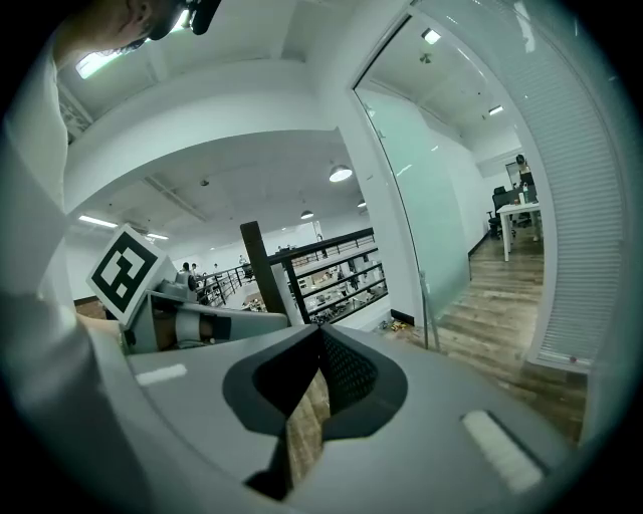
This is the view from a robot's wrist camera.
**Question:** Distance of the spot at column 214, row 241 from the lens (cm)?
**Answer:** 413.9 cm.

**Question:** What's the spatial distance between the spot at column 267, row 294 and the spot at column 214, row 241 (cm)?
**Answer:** 427.5 cm.

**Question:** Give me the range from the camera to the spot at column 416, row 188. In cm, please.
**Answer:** 113.8 cm.

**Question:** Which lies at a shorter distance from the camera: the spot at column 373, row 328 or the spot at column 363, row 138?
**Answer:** The spot at column 363, row 138.

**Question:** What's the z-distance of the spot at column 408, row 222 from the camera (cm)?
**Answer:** 109.1 cm.

